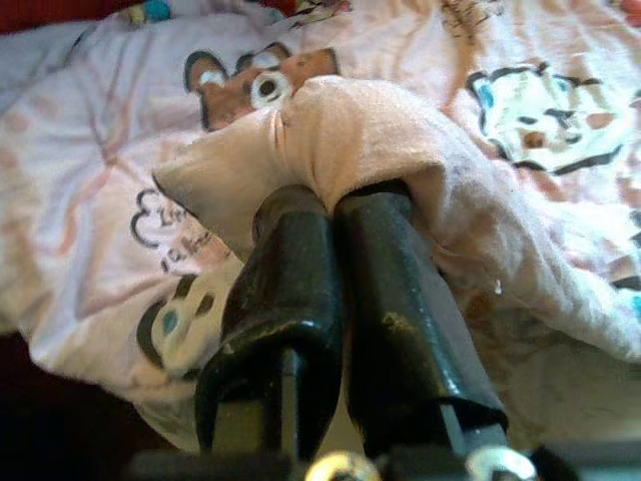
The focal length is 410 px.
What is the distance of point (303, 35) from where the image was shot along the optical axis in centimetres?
56.7

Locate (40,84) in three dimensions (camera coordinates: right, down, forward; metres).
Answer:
(-0.254, -0.140, 0.367)

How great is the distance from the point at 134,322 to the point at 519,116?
1.490 ft

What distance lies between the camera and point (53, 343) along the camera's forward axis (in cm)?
29.8

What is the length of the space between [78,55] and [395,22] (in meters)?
0.42

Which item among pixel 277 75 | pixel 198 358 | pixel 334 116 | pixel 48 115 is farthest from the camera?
pixel 277 75

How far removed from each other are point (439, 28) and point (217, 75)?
1.065 feet

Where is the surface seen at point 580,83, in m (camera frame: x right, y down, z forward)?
(0.332, -0.194, 0.503)

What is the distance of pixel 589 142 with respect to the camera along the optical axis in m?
0.44

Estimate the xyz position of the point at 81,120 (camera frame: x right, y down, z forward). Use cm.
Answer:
(-22.2, -11.0, 37.7)

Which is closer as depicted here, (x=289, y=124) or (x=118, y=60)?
(x=289, y=124)

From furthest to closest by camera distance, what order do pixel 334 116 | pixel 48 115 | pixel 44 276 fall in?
pixel 48 115, pixel 44 276, pixel 334 116

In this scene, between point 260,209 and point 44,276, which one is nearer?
point 260,209

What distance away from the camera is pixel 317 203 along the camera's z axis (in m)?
0.08

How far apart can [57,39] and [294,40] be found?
0.29 metres

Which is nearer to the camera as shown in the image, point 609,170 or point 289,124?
point 289,124

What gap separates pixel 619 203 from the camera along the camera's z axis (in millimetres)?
392

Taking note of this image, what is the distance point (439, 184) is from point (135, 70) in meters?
0.43

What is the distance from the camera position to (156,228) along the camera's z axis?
0.36 meters

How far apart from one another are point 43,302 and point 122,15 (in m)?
0.36

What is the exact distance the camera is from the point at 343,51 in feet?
1.75

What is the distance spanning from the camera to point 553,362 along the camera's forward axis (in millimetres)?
319

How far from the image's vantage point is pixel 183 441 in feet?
1.50
